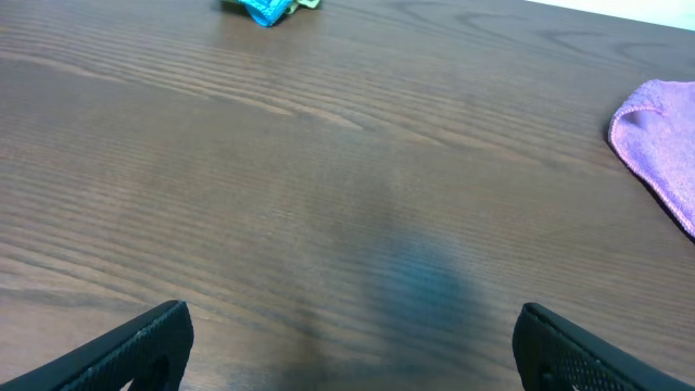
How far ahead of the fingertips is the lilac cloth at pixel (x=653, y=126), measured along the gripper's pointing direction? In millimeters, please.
About 274 mm.
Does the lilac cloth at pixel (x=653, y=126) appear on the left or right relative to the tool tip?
Right, as far as I can tell.
